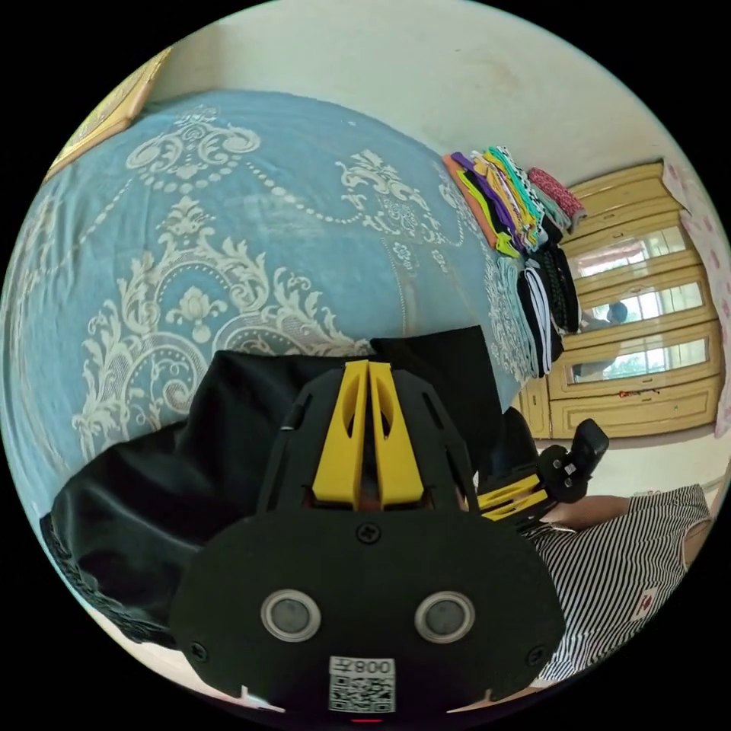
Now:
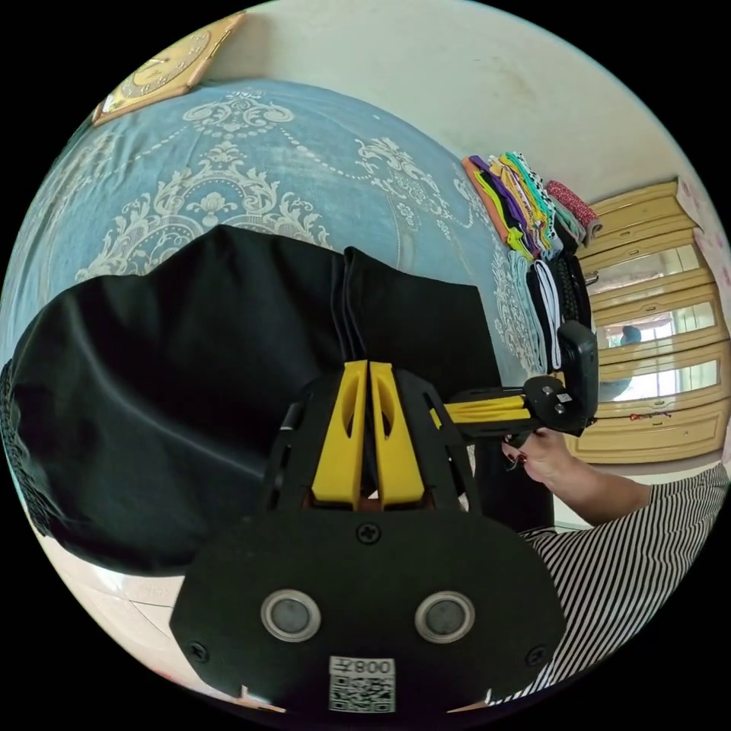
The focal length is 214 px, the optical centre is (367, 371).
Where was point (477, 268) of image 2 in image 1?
[472, 294]
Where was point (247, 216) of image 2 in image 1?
[242, 318]
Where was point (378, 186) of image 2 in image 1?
[370, 227]
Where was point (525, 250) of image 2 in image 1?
[512, 250]
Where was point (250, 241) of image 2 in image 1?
[266, 371]
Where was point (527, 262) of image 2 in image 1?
[516, 269]
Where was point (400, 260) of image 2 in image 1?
[406, 321]
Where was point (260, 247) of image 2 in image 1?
[278, 376]
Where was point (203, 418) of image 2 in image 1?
hidden
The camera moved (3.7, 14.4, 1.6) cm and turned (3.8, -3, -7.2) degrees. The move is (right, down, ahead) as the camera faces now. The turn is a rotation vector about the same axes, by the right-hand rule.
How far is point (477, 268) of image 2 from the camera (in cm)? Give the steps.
Match in image 1: (472, 294)
Lens distortion: too large to triangulate
Depth ≈ 50.2 cm
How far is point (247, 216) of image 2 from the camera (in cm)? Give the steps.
Match in image 1: (242, 318)
Lens distortion: too large to triangulate
Depth ≈ 21.6 cm
